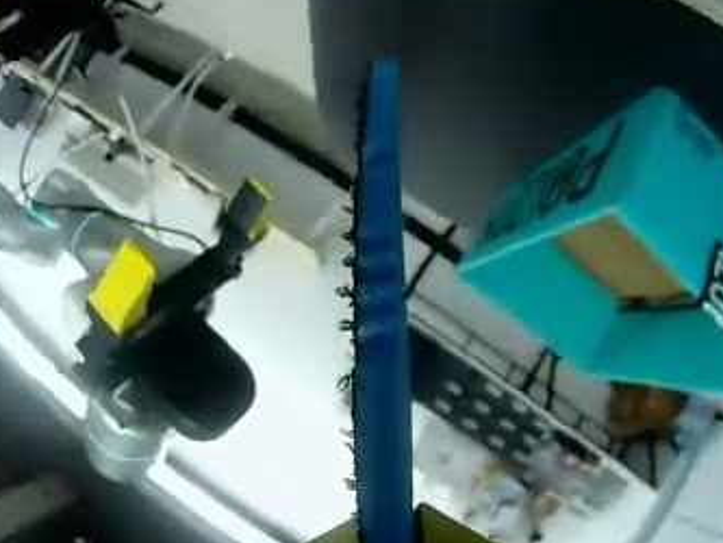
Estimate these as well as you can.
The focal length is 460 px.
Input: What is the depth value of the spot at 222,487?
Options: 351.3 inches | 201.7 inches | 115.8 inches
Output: 115.8 inches
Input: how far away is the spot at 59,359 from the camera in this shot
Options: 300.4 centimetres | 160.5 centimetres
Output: 300.4 centimetres
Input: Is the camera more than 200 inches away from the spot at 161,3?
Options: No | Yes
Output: No
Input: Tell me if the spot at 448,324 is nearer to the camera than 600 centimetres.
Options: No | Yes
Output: Yes
